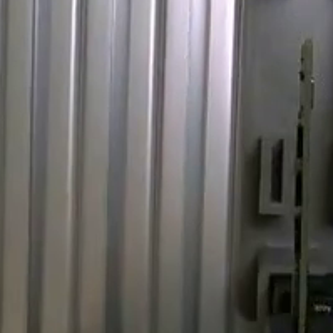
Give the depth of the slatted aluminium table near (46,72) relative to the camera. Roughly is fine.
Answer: roughly 34 cm
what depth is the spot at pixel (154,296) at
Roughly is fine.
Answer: roughly 34 cm
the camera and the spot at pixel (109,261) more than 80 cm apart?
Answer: no
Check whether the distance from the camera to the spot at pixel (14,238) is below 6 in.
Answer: no
